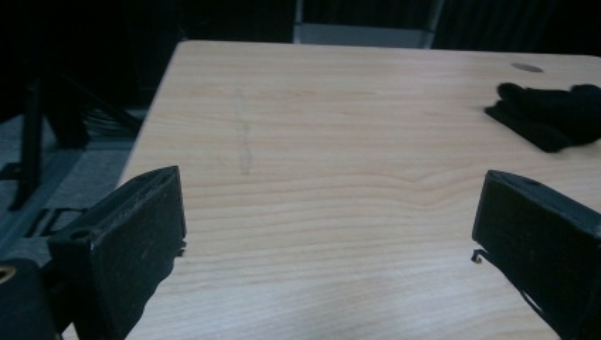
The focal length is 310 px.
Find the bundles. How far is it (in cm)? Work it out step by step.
Pixel: (550, 112)
Endpoints: (542, 149), (543, 89)
Apparent span = sqrt((543 - 542)^2 + (149 - 89)^2) = 60 px
Real span ≈ 5.8 cm
Depth = focal length * real span / apparent span = 310 * 5.8 / 60 = 30.0 cm
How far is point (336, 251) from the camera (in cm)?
16.8
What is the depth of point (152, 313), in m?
0.132
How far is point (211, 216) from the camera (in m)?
0.181
